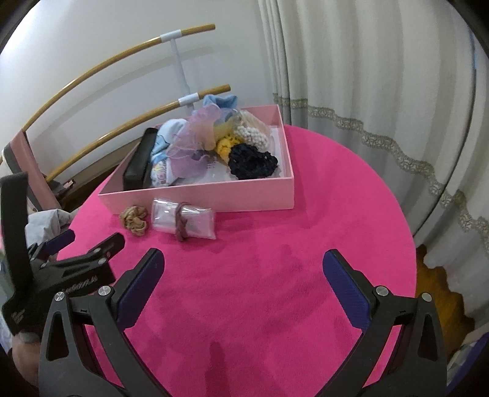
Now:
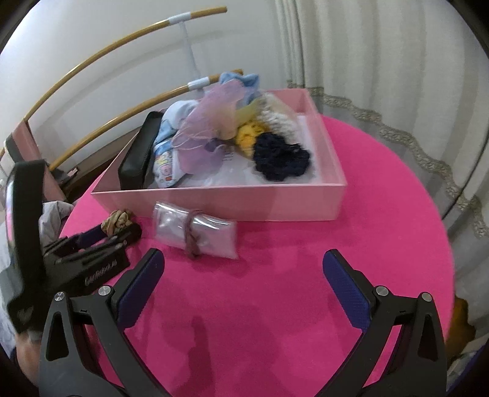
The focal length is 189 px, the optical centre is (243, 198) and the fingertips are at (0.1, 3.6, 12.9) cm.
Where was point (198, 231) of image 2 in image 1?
[186, 216]
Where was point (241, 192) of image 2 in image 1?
[219, 187]
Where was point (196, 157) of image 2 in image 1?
[185, 164]
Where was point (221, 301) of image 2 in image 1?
[204, 277]
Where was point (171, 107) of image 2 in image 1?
[164, 124]
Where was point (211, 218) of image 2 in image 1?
[196, 207]
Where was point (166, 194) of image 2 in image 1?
[161, 192]
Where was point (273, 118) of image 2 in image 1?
[247, 131]
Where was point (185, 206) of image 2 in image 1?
[176, 199]
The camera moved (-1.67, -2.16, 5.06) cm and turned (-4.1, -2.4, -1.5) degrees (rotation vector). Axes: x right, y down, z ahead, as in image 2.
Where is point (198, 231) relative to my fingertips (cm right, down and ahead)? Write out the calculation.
Match in image 1: (186, 216)
Lens distortion: small
Corrected for the turn = (186, 216) rotated by (4.1, 2.4, 1.5) degrees = (194, 201)
Shift in y = 201 − 231 = -30 px
Pixels from centre = 201 − 198 = 3 px
Depth = (focal length × move down − pixels from centre × move ahead) ÷ shift = (189 × (-2.16) − 3 × 5.06) ÷ (-30) = (-408.24 − 15.18) ÷ (-30) = -423.42 ÷ (-30) = 14.1 cm
Right of the camera ≈ -3.5 cm
Down from the camera ≈ 2.6 cm
Offset = (right, down, depth) − fingertips = (-3.5, 2.6, 14.1) − (0.1, 3.6, 12.9) = (-3.6, -1.0, 1.2) cm
Between the fingers? maybe
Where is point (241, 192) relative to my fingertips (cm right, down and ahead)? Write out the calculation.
Match in image 1: (219, 187)
Lens distortion: small
Corrected for the turn = (219, 187) rotated by (4.1, 2.4, 1.5) degrees = (227, 173)
Shift in y = 173 − 192 = -19 px
Pixels from centre = 173 − 198 = -25 px
Depth = (focal length × move down − pixels from centre × move ahead) ÷ shift = (189 × (-2.16) − (-25) × 5.06) ÷ (-19) = (-408.24 − (-126.5)) ÷ (-19) = -281.74 ÷ (-19) = 14.8 cm
Right of the camera = (x − centre x) × depth ÷ focal length = (241 − 243) × 14.8 ÷ 189 = -0.2 cm
Down from the camera = (y − centre y) × depth ÷ focal length = (192 − 198) × 14.8 ÷ 189 = -0.5 cm
Offset = (right, down, depth) − fingertips = (-0.2, -0.5, 14.8) − (0.1, 3.6, 12.9) = (-0.3, -4.1, 1.9) cm
Between the fingers? no
